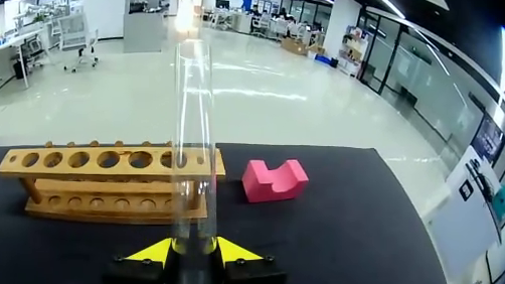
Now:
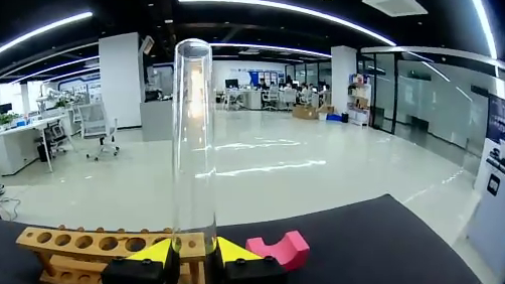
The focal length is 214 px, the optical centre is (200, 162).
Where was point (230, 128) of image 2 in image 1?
[215, 47]
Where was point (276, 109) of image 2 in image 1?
[264, 36]
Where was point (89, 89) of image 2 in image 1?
[69, 1]
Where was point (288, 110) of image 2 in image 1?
[277, 40]
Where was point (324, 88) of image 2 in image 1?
[318, 29]
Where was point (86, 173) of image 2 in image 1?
[62, 86]
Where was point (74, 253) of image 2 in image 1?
[67, 174]
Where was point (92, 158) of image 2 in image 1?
[69, 70]
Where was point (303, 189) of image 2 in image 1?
[281, 120]
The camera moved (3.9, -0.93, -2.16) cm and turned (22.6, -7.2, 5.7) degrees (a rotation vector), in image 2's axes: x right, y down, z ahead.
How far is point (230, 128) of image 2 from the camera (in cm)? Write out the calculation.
Match in image 1: (215, 47)
Lens distortion: too large to triangulate
Depth by eye ≈ 449.4 cm
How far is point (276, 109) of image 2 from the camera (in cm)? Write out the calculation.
Match in image 1: (264, 36)
Lens distortion: too large to triangulate
Depth by eye ≈ 616.4 cm
